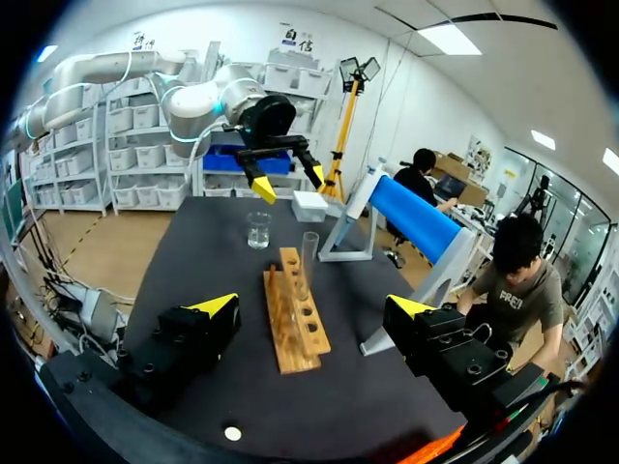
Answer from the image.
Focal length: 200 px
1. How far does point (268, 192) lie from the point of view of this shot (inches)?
~10.9 in
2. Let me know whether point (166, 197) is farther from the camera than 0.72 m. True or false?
true
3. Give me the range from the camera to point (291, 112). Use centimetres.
~29.0 cm
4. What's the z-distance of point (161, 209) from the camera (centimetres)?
~175.0 cm
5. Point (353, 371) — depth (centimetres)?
~28.8 cm
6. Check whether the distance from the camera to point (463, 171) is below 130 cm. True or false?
false
